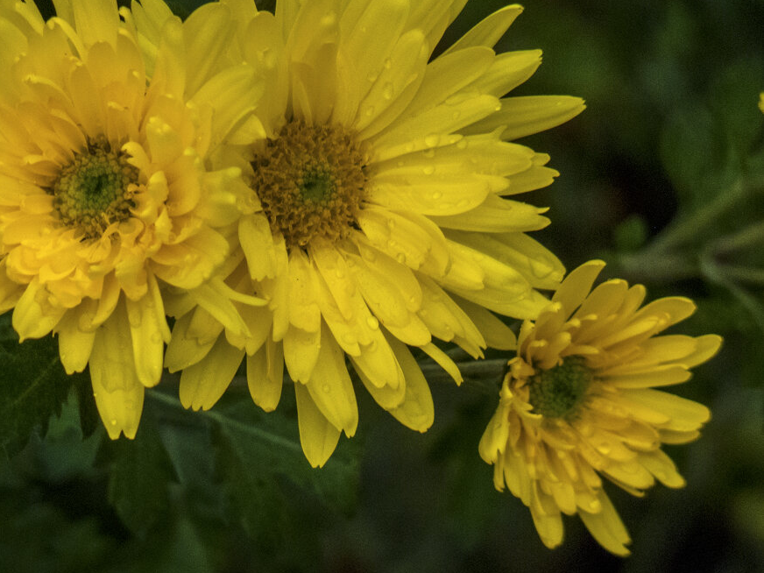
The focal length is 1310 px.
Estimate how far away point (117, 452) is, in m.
0.214
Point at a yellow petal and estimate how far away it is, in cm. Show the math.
Location: (116, 377)
Edge pixels: (116, 308), (118, 437)
Size in the image = √((118 − 116)² + (437 − 308)²) = 129 px
True size ≈ 1.8 cm
Depth = focal length × true size ÷ size in the image = 1310 × 1.8 ÷ 129 = 18.3 cm
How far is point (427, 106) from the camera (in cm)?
19.8
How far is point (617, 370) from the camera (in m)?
0.211
